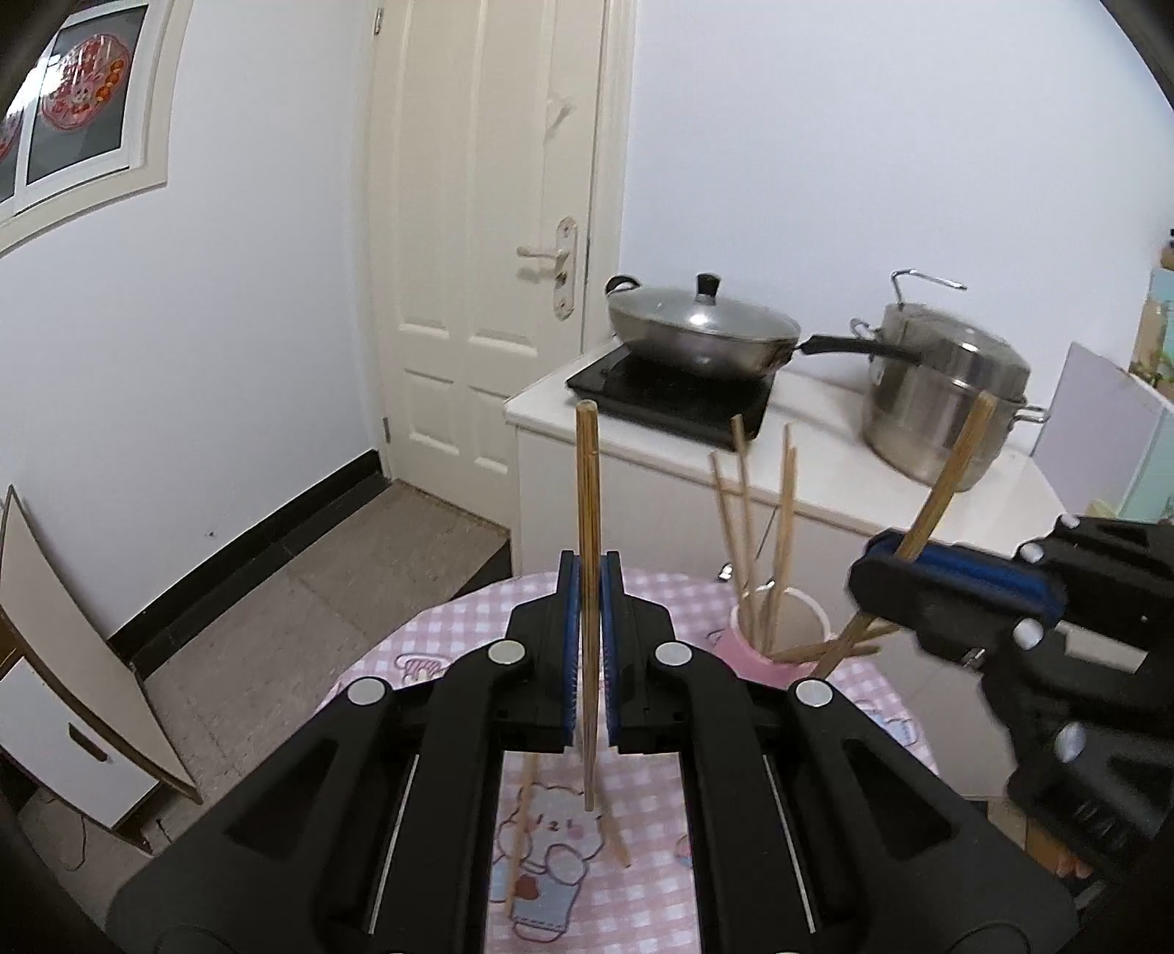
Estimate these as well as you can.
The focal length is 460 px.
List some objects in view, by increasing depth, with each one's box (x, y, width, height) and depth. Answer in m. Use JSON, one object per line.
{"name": "pink cup", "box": [713, 588, 119, 101], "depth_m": 0.319}
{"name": "stainless steel steamer pot", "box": [850, 269, 199, 221], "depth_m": 0.533}
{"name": "white kitchen cabinet", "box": [506, 344, 556, 454], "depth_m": 0.607}
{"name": "black induction cooktop", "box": [566, 346, 207, 104], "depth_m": 0.653}
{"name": "white door", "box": [368, 0, 237, 525], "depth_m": 0.918}

